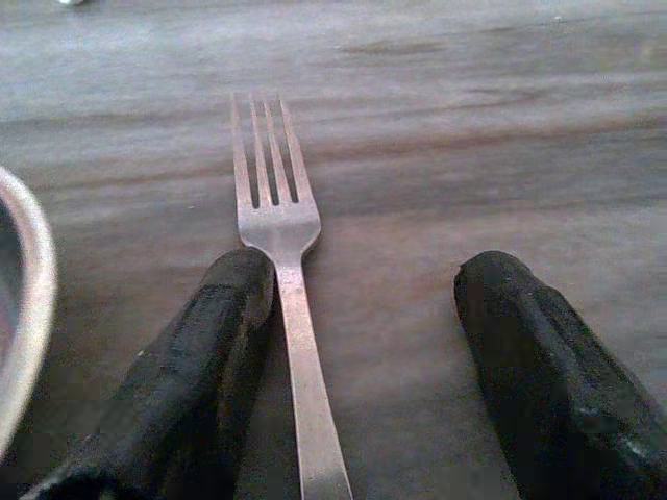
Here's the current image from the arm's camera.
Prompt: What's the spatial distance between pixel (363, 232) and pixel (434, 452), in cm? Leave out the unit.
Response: 5.8

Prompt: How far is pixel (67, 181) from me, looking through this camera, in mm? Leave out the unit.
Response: 131

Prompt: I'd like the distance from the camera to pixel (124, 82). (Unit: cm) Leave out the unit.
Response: 17.0

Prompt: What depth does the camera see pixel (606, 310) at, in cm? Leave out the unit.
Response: 9.9

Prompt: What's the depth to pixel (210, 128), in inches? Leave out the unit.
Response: 5.8

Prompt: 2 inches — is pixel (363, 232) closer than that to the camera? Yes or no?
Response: No

